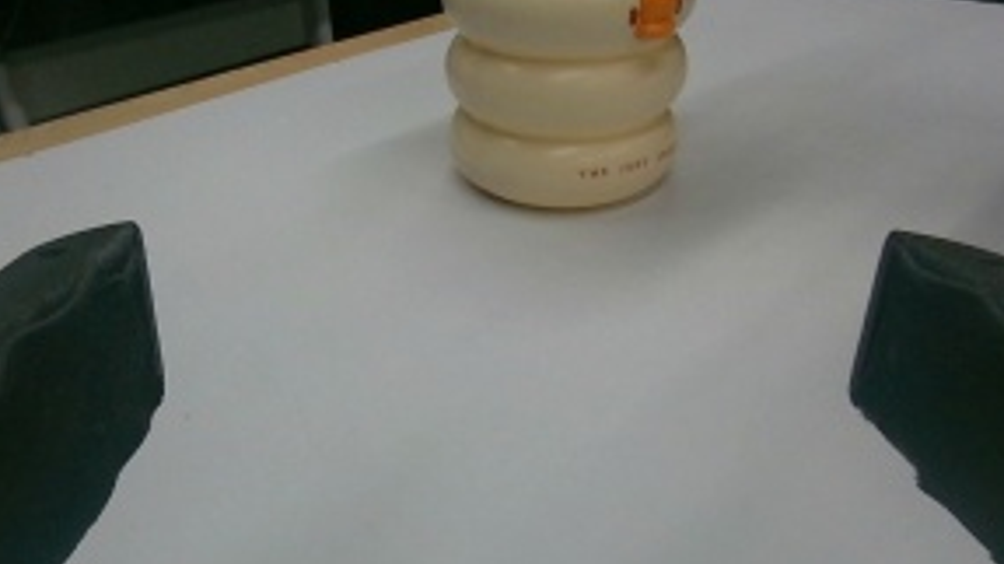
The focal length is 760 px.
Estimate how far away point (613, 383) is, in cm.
23.5
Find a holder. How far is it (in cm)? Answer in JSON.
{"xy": [568, 64], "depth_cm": 29.1}
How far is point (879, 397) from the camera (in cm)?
8.7
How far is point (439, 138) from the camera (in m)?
0.401
